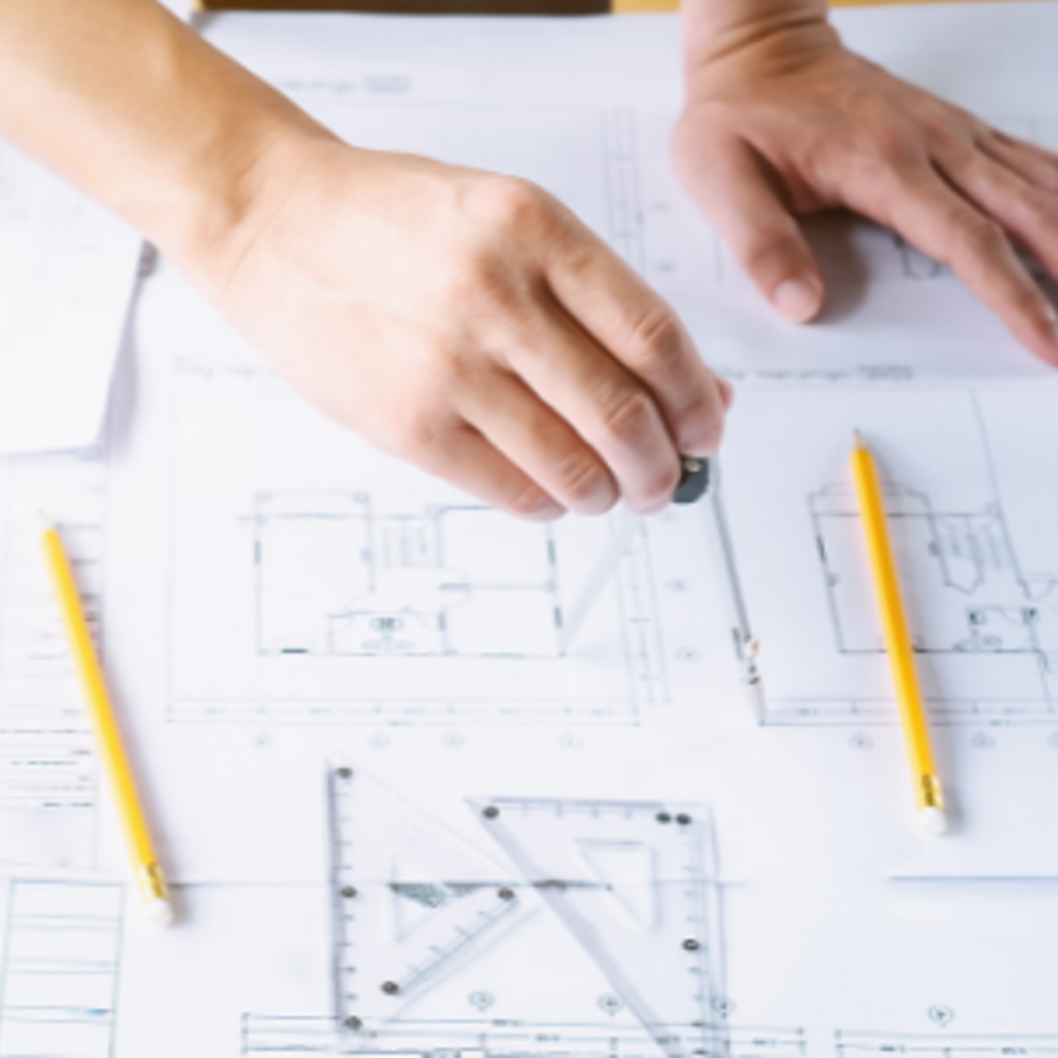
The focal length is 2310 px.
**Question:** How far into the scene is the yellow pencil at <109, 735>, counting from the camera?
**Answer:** about 81.2 cm

